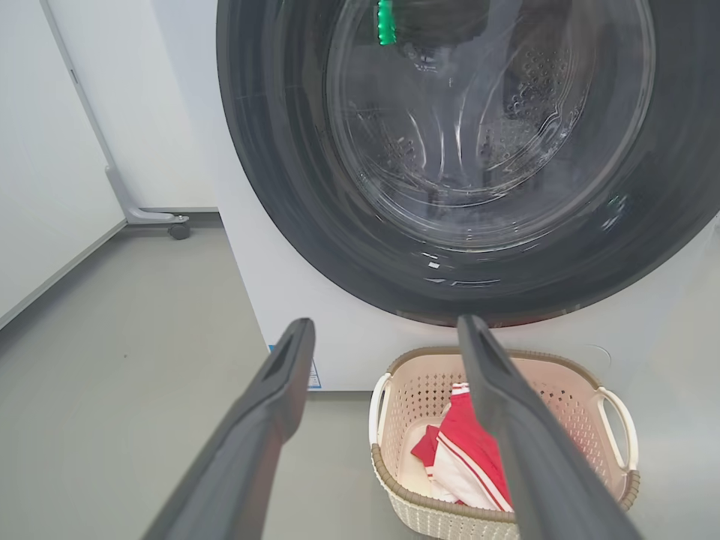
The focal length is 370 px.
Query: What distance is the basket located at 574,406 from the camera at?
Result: Looks like 45.9 centimeters.
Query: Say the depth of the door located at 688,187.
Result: The camera is 30.9 centimeters from the door located at 688,187.
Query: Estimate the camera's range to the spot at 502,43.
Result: It's 32.9 centimeters away.
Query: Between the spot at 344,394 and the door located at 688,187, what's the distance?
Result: Roughly 52.9 centimeters in a straight line.
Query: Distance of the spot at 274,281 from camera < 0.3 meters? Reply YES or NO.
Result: NO
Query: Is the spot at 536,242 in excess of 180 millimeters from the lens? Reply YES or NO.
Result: YES
